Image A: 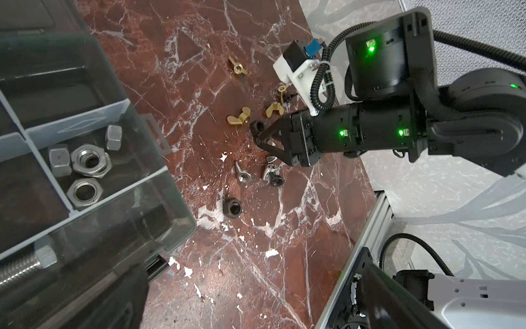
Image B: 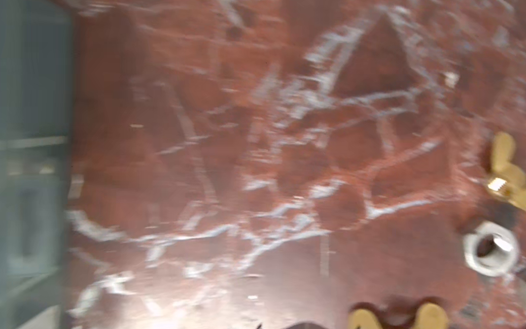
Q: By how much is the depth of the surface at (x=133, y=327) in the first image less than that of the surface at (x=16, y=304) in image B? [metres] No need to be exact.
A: 0.09 m
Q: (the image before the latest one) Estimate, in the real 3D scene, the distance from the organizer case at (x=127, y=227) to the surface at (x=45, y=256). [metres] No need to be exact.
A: 0.06 m
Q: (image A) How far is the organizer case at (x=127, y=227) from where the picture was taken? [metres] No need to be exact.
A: 0.22 m
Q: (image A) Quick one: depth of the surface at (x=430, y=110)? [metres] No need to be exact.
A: 0.19 m
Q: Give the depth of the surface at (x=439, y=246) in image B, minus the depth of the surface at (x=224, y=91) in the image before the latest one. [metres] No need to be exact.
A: -0.16 m
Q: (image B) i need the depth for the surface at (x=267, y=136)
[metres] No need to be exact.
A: 0.18 m
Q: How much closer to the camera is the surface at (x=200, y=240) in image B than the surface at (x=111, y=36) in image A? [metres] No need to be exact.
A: 0.04 m
